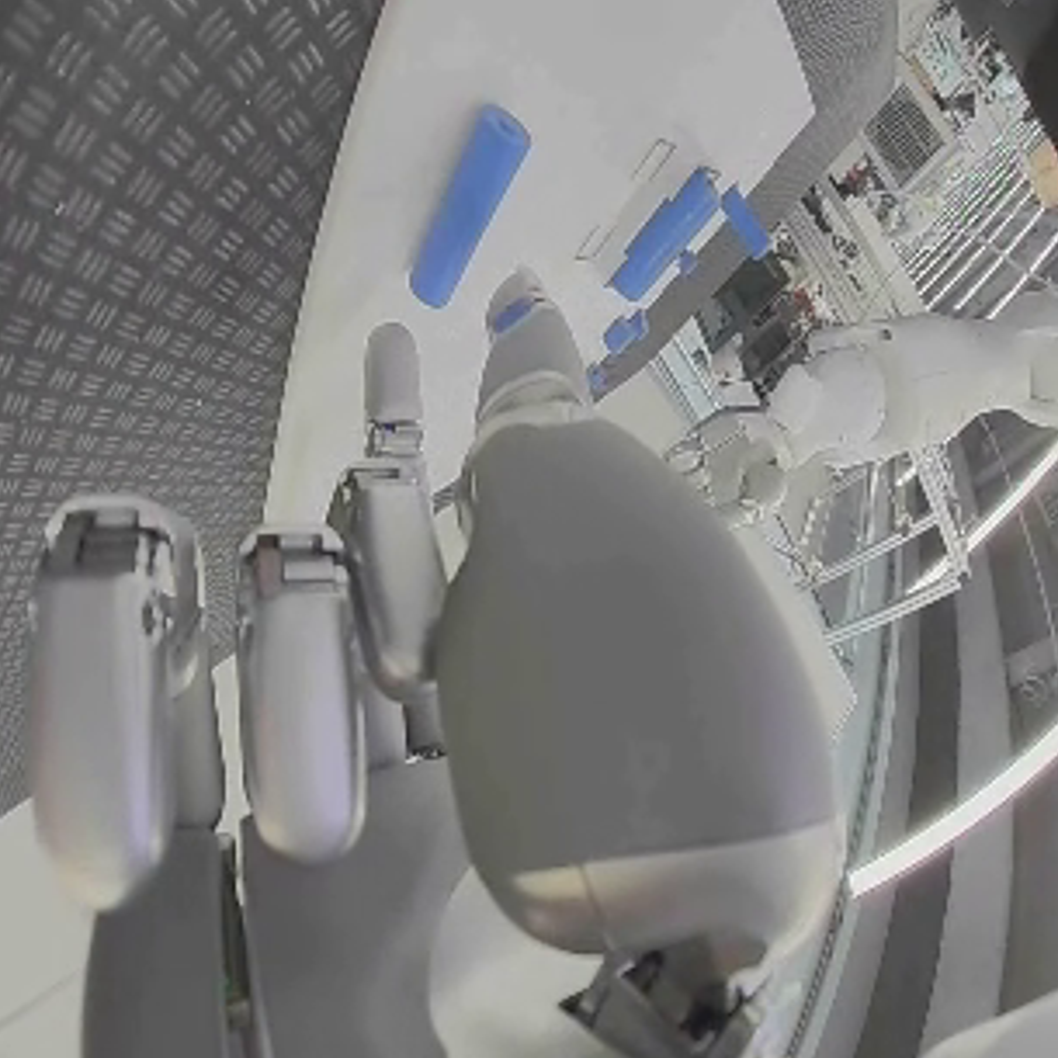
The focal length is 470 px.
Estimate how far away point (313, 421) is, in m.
0.17
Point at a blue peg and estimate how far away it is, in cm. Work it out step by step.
Position in the image: (470, 206)
Edge pixels: (419, 296), (509, 117)
Span in pixels = √((509 − 419)² + (296 − 117)²) = 200 px
Real span ≈ 4.8 cm
Distance from the camera = focal length × real span / span in pixels = 470 × 4.8 / 200 = 11.3 cm
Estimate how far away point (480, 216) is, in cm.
11.4
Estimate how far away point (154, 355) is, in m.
0.10
